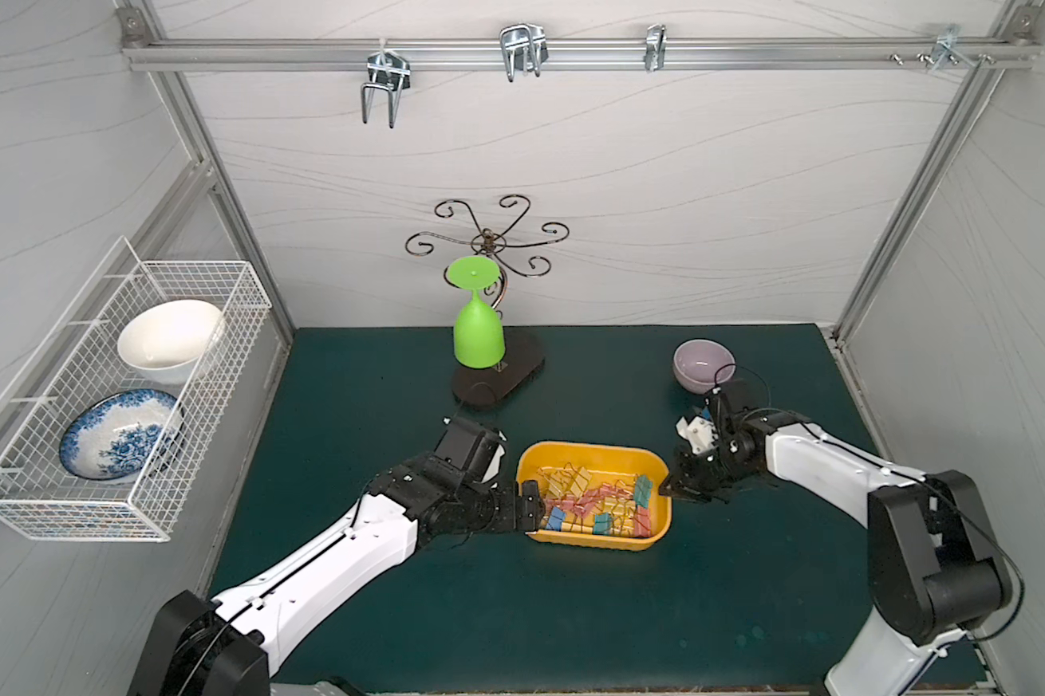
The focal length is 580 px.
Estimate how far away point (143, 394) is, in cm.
65.8
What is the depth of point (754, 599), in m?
0.886
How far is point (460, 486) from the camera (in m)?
0.640
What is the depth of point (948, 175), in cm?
97.0
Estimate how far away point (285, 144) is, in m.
0.951
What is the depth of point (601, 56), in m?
0.814
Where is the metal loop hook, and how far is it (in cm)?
(525, 47), 78.3 cm
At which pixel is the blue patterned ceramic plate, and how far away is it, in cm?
(130, 433), 66.6 cm
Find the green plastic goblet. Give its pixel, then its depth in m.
(479, 328), 0.914 m
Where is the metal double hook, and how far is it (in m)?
(388, 72), 0.802 m
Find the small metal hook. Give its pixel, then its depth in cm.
(654, 58), 80.0 cm
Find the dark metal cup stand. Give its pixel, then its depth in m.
(525, 357), 1.183 m
